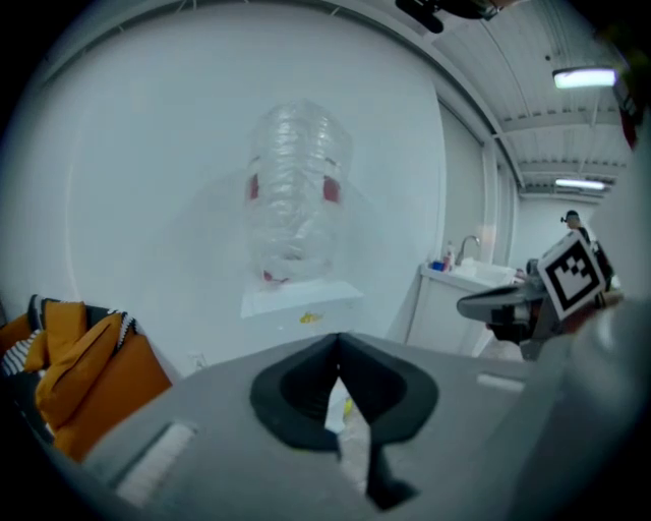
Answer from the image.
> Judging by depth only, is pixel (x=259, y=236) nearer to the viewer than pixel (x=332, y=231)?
Yes
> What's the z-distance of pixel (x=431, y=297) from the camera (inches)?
Roughly 34.0 in
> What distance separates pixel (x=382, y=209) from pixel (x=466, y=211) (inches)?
Roughly 50.9 in
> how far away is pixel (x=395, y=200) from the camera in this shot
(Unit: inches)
Roughly 30.9 in
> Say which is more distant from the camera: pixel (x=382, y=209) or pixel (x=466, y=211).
Pixel (x=466, y=211)
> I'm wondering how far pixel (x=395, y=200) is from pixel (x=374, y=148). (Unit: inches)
Roughly 12.0 in
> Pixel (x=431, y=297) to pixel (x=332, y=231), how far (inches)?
Roughly 33.3 in
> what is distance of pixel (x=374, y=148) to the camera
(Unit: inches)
Roughly 26.9 in
